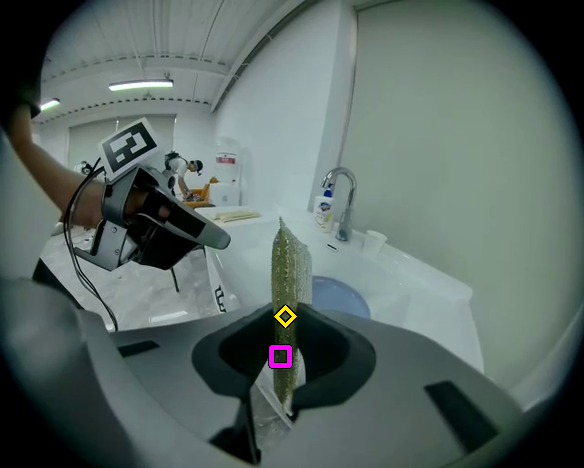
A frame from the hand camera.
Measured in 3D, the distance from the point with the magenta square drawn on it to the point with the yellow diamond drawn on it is 3.2 centimetres.
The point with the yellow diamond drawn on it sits 8.8 centimetres from the camera.
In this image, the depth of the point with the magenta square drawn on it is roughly 8.0 centimetres.
